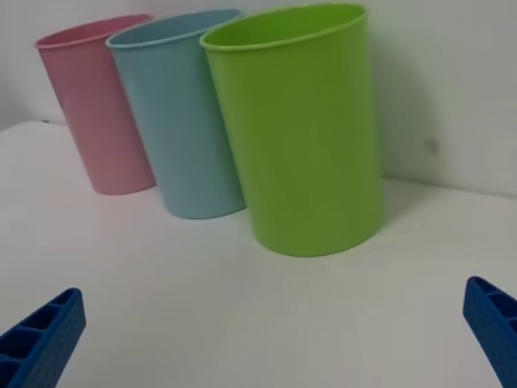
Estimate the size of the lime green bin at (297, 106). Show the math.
True span ≈ 27.0 cm
Opposite edges: (282, 9), (303, 255)
Span in pixels = √((303 − 282)² + (255 − 9)²) = 247 px
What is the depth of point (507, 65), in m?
0.505
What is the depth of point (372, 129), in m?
0.517
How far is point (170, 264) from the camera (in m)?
0.561
